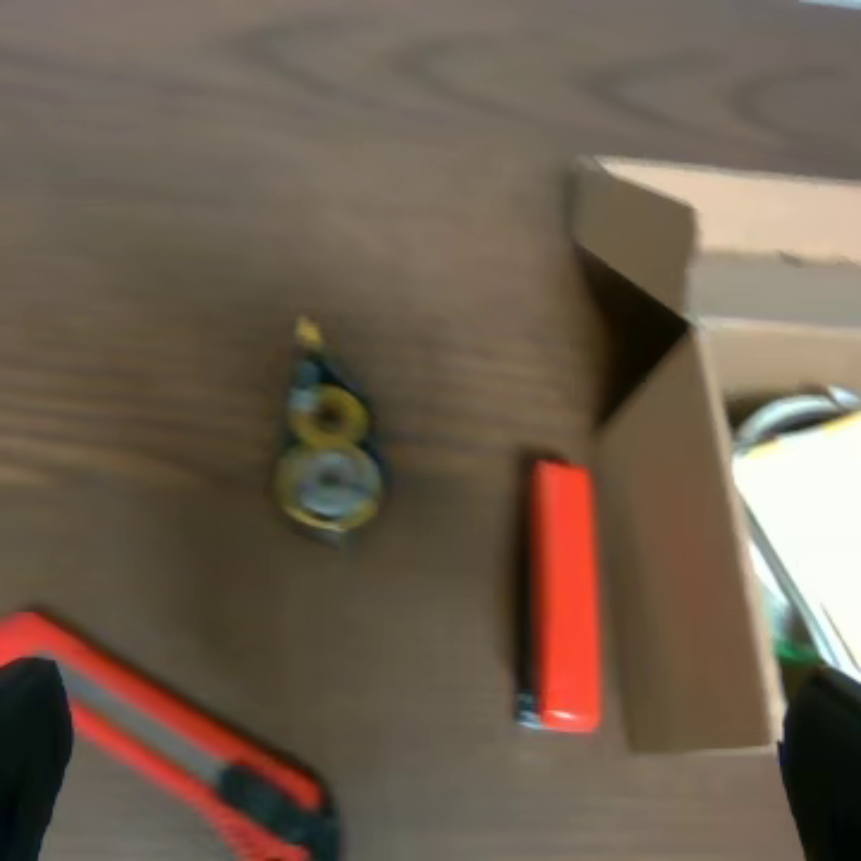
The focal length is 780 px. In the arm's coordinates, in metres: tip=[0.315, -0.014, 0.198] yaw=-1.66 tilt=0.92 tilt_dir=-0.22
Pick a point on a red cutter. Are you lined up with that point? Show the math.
Red cutter: at (264, 802)
Where the gripper would land if lowered straight down: (325, 773)
Gap right in the image ≈ -0.021 m
Gap up in the image ≈ -0.010 m
Image right, in the arm's axes = (cos(yaw), sin(yaw)) = (cos(-1.66), sin(-1.66)) = (-0.089, -0.996)
Image up, in the arm's axes = (-sin(yaw), cos(yaw)) = (0.996, -0.089)
Move = gap right × image right + gap up × image up = -0.021 × (-0.089, -0.996) + (-0.010) × (0.996, -0.089) = (-0.008, 0.022) m
Target = tip + move = (0.315, -0.014) + (-0.008, 0.022) = (0.307, 0.008) m
Length of the move = √((-0.008)² + 0.022²) = 0.023 m
Lined up (within 0.02 m)? 0.023 ≥ 0.02, so no
